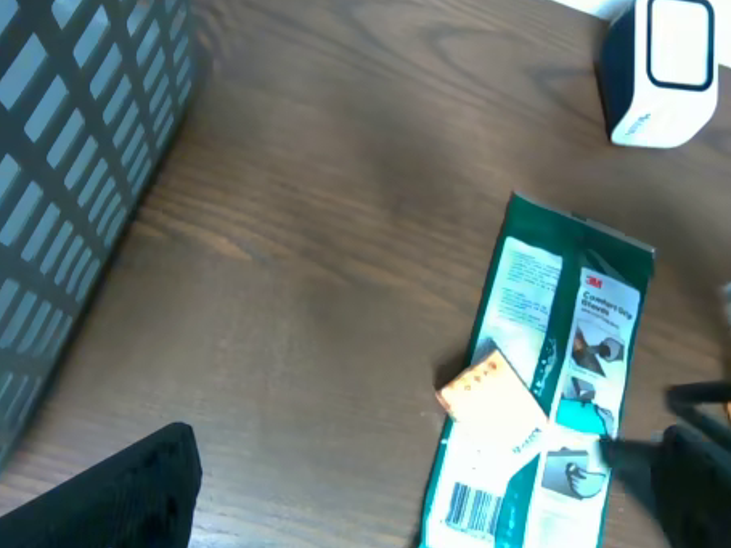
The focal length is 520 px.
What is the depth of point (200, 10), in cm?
43.9
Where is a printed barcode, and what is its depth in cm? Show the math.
Pixel: (474, 508)
Edge pixels: (450, 504), (497, 516)
Size in the image = √((497 - 450)² + (516 - 504)²) = 49 px
Real size ≈ 3.5 cm
Distance from the camera = focal length × real size / size in the image = 520 × 3.5 / 49 = 37.1 cm
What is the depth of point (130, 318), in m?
0.36
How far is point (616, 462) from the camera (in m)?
0.23
